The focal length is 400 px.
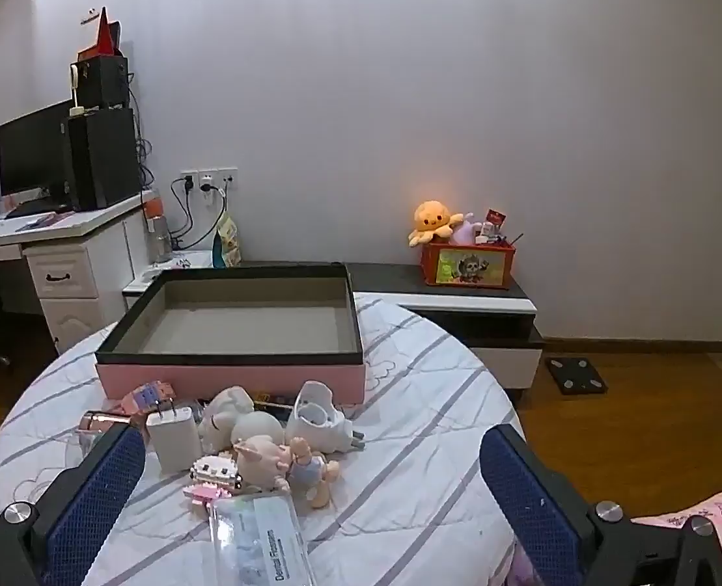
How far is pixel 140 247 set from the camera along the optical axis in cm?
140.7

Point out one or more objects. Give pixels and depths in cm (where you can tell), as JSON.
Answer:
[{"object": "piglet figurine", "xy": [285, 457], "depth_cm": 27.0}, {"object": "white charger", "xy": [174, 438], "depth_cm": 29.0}, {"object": "round table", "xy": [382, 519], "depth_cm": 26.6}, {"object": "clear floss case", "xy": [262, 558]}, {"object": "white cup", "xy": [317, 415]}, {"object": "low cabinet", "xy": [467, 311], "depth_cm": 131.6}]

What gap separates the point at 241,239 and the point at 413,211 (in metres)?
0.71

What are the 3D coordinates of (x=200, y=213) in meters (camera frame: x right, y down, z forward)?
(-0.658, -0.340, 1.551)

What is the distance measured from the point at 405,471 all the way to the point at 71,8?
2.15 meters

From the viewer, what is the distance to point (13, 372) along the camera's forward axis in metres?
1.38

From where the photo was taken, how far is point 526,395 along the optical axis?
4.927ft

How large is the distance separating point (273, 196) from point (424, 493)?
4.664 ft

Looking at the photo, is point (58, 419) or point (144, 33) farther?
point (144, 33)

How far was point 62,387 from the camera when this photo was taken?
0.37m

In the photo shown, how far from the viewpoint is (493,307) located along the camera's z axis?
1.32 metres

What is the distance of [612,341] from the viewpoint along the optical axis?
5.915 feet

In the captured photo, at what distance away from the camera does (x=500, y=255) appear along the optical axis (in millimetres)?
1409

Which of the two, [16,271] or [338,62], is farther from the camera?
[16,271]

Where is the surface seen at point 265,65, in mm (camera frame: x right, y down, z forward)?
(-337, -878, 1328)

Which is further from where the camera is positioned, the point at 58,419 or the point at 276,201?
the point at 276,201

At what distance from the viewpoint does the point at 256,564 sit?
19.9 cm

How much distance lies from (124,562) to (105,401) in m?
0.21
